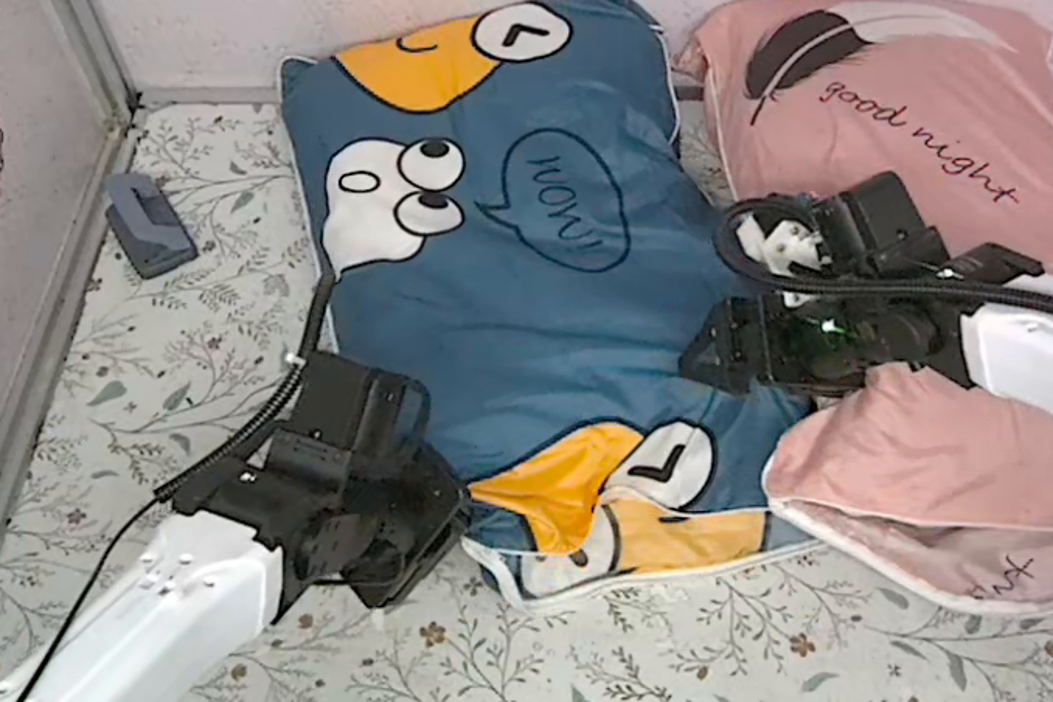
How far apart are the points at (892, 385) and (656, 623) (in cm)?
26.0
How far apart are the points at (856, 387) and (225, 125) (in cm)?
72.6
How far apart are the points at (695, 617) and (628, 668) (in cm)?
6.4
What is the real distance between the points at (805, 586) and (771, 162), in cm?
35.6
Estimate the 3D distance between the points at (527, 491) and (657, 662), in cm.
16.1
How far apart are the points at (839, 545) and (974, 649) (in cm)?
13.1
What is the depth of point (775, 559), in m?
0.910
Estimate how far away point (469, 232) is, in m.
1.045
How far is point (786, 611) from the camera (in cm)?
88.6
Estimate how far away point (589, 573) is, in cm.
91.0
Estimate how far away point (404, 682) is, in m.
0.854
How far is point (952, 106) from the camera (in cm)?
102.5
